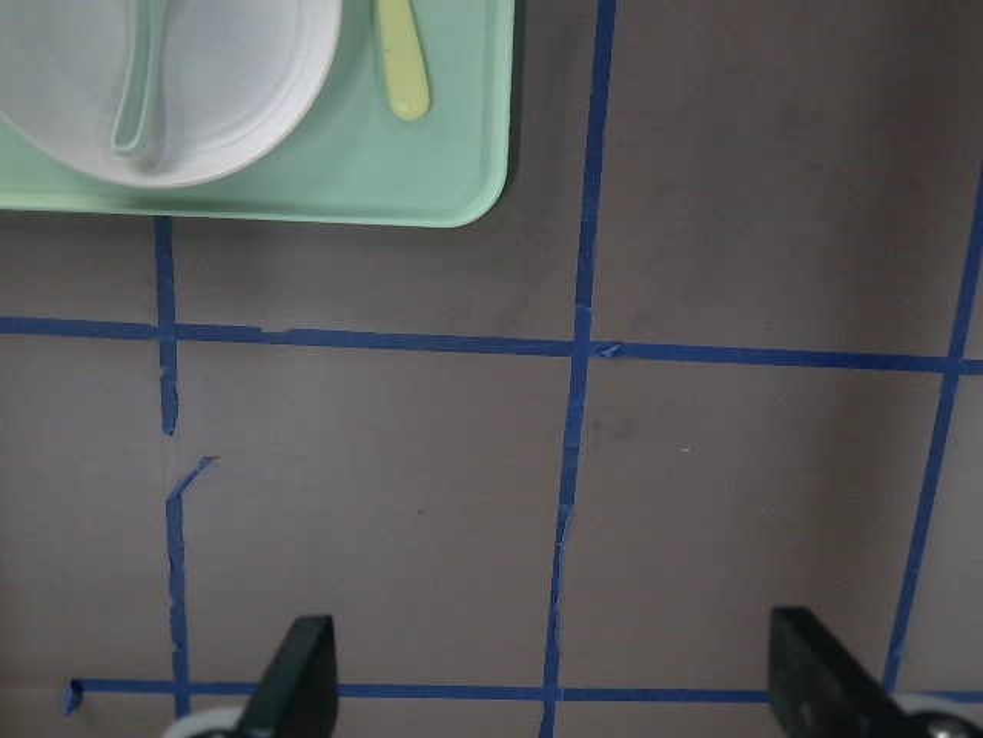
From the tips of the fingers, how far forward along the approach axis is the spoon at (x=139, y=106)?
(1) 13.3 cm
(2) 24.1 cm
2

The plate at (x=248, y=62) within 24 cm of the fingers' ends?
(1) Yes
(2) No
2

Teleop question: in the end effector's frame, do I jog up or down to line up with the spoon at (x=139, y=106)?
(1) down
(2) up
2

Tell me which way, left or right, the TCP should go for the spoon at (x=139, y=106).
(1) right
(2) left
2

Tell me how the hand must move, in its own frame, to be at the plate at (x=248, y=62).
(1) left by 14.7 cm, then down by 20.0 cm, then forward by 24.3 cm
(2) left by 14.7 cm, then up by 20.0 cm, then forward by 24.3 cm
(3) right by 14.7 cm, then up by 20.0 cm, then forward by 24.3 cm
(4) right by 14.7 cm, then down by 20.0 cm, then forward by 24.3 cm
2

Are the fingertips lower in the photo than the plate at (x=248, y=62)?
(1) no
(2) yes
2

